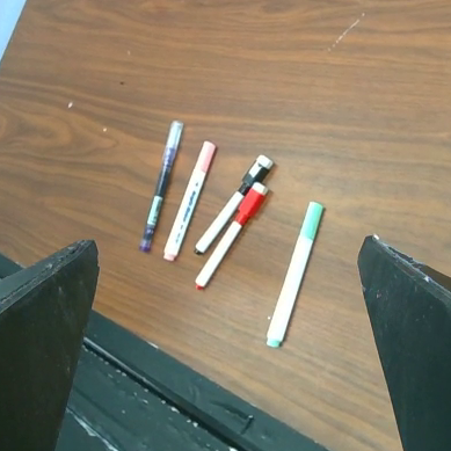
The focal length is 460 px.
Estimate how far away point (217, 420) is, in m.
0.385
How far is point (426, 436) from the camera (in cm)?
9.9
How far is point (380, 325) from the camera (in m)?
0.129
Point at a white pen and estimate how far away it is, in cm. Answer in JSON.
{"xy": [295, 275], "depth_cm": 37.5}
